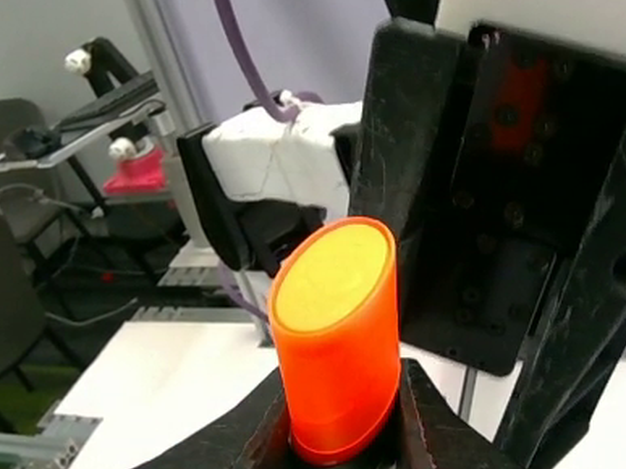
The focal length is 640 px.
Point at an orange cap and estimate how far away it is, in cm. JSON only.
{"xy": [335, 291], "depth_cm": 8.9}
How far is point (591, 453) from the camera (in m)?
0.711
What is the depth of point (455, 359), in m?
0.204
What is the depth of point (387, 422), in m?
0.110
